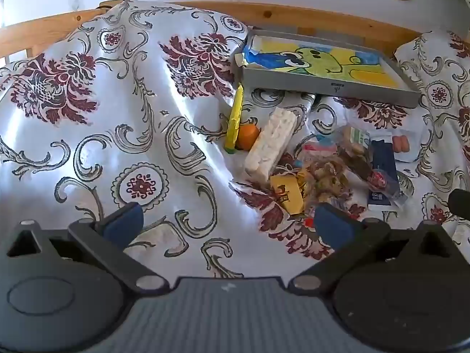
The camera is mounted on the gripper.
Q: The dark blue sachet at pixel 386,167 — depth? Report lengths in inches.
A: roughly 12.7 inches
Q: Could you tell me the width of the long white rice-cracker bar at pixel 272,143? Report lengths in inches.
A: roughly 1.6 inches
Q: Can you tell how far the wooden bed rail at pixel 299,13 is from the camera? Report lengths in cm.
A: roughly 62.4 centimeters
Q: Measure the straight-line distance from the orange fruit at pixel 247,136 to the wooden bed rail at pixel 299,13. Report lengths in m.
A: roughly 0.437 meters
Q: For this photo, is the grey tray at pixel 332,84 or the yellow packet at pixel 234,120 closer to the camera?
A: the yellow packet
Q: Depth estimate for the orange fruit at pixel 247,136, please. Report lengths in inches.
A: roughly 14.7 inches
